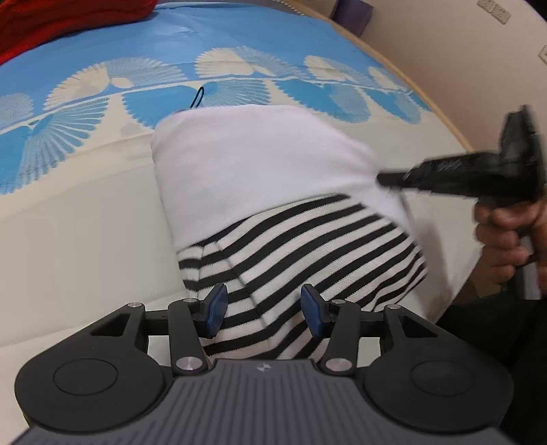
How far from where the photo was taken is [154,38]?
17.63 inches

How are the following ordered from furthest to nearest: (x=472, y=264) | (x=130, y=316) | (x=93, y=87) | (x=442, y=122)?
1. (x=442, y=122)
2. (x=472, y=264)
3. (x=93, y=87)
4. (x=130, y=316)

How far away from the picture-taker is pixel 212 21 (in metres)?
0.579

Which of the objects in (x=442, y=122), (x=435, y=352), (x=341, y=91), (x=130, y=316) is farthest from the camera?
(x=442, y=122)

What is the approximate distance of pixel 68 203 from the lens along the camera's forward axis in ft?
0.724

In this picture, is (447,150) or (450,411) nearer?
(450,411)

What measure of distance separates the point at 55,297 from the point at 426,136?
2.776ft

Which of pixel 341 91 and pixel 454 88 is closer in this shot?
pixel 341 91

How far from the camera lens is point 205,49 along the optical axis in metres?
0.465

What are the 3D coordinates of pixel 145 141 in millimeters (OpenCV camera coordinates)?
(-162, -115, 296)

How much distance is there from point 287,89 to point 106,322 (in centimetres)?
50.3

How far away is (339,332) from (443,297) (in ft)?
1.186

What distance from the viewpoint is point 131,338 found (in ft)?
0.220

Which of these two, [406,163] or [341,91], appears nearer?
[406,163]

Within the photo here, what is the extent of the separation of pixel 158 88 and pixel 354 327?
0.440 meters

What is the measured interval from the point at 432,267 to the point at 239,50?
0.612m

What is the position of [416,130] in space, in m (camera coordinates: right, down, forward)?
(0.412, -0.272, 0.583)

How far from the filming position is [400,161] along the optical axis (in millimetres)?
456

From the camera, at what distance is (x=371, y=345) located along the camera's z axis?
9.20 inches

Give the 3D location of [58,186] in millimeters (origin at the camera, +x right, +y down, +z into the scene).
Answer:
(-248, -51, 224)

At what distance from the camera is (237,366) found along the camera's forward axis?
0.060 meters

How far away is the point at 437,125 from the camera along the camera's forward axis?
2.202 feet

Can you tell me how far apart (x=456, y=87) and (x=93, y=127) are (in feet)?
4.383
